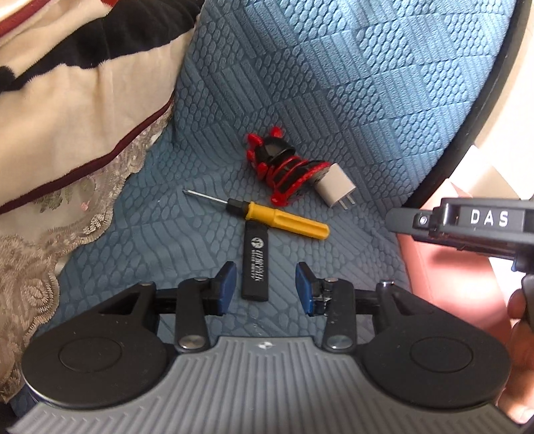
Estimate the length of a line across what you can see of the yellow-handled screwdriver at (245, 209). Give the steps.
True span ≈ 16.7 cm
Opposite edges: (183, 192), (329, 233)
Apparent span = √((329 − 183)² + (233 − 192)²) = 152 px
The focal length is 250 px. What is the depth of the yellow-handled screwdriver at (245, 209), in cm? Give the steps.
Depth = focal length × true span / apparent span = 250 × 16.7 / 152 = 27.5 cm
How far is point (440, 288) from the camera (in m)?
0.234
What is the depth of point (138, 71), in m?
0.174
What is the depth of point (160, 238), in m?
0.211
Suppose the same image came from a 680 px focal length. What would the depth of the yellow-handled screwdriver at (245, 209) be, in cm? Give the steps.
Depth = focal length × true span / apparent span = 680 × 16.7 / 152 = 74.7 cm
